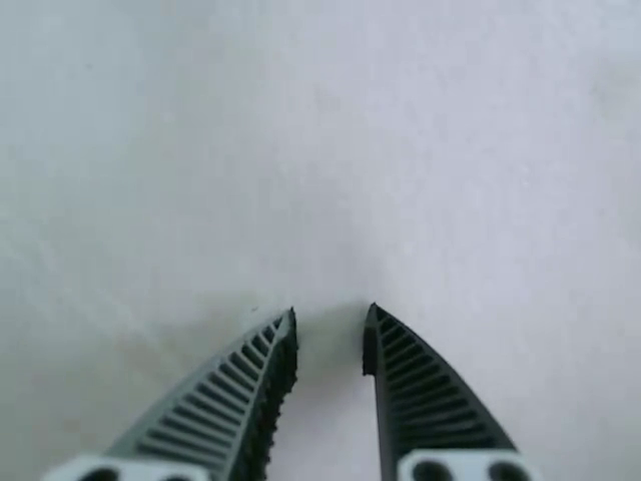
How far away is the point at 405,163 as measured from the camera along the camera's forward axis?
14.6cm

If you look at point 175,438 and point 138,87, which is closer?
point 175,438

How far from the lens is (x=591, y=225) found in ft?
0.487

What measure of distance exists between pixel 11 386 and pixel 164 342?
50 mm

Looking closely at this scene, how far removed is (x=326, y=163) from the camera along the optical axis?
0.145 metres

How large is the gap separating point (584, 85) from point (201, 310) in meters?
0.143

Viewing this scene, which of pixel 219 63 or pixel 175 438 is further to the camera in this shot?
pixel 219 63

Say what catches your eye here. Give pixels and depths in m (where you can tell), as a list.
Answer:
- white mount [463,467]
- plain white table [321,120]: 0.144 m

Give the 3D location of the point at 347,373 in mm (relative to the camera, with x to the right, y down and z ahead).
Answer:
(8, 40, 148)

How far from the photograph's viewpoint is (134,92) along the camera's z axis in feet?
0.463

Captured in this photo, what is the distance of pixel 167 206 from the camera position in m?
0.142

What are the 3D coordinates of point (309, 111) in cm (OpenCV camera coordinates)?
(-0.4, -4.5, 14.4)

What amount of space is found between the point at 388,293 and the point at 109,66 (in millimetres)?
113

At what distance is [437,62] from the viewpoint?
5.72 inches

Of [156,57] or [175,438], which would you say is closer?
[175,438]

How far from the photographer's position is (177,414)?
88mm

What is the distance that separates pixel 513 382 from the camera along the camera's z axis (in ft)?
0.491

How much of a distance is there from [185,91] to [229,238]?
0.157ft
